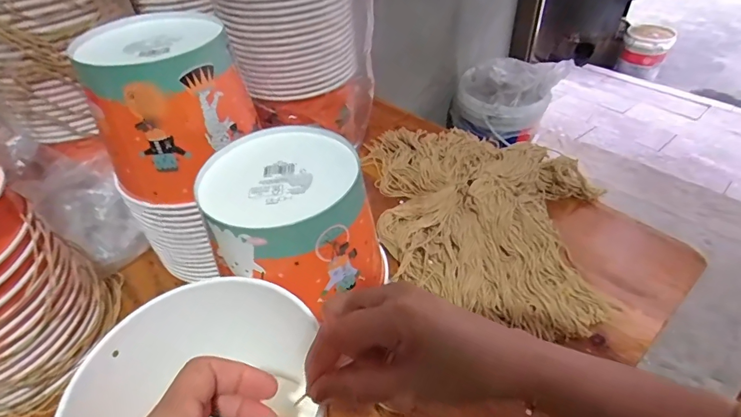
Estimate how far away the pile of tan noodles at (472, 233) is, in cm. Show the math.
Opposite edges: (376, 224), (610, 307)
Actual size ≈ 31.5 cm
Size in pixels = √((610 - 376)² + (307 - 224)²) = 248 px
Focal length ≈ 420 px
Depth = focal length × actual size / size in pixels = 420 × 31.5 / 248 = 53.3 cm
